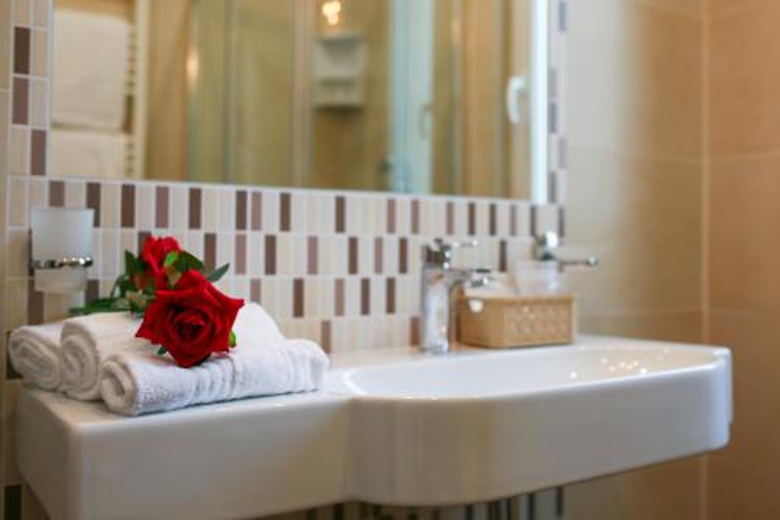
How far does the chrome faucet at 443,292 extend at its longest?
17 cm
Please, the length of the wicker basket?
18 cm
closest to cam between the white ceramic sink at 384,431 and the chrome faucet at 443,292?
the white ceramic sink
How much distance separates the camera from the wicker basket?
172 cm
